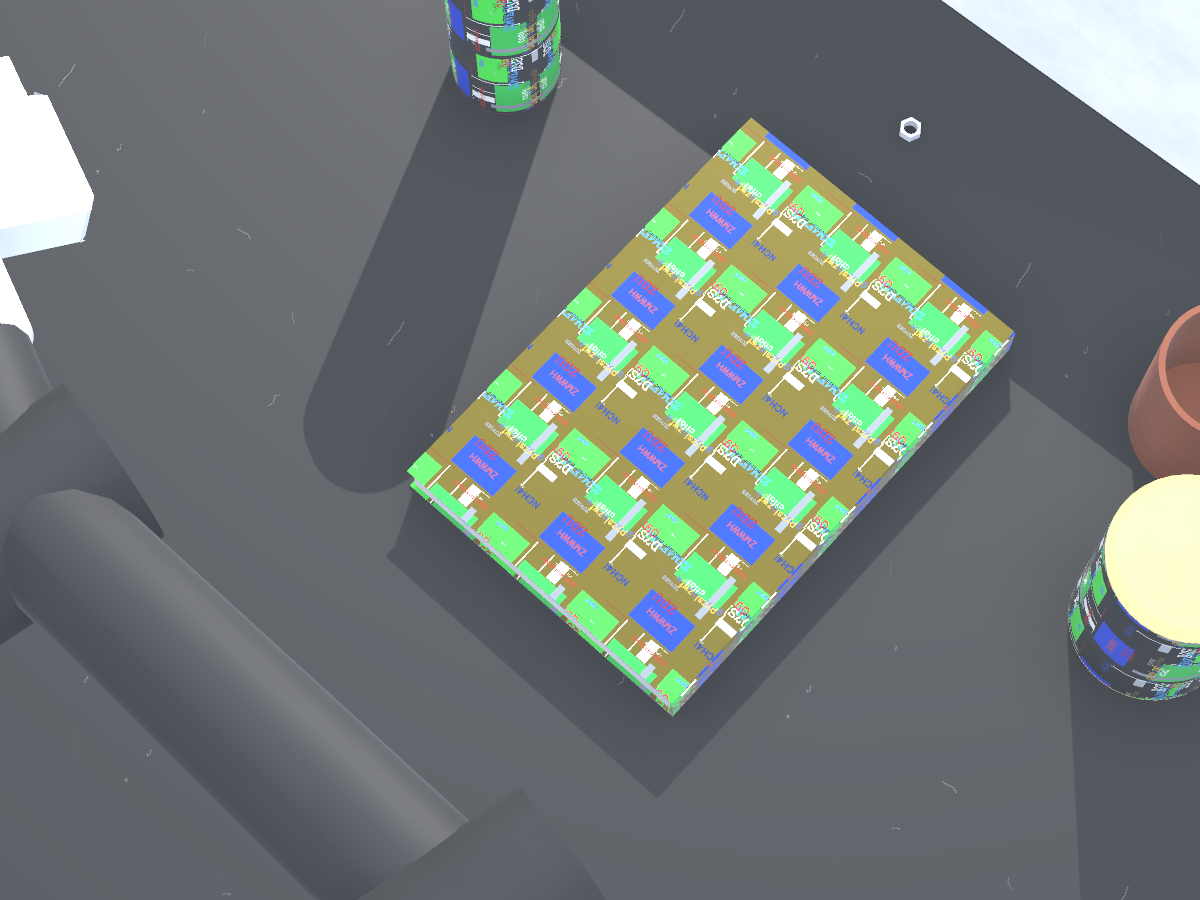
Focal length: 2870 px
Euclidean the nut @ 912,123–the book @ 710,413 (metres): 0.19
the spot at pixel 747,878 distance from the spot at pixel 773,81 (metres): 0.39
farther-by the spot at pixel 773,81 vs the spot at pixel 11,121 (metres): 0.25
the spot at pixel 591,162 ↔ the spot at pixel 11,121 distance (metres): 0.33
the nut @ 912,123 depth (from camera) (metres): 1.39
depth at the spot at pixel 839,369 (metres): 1.32
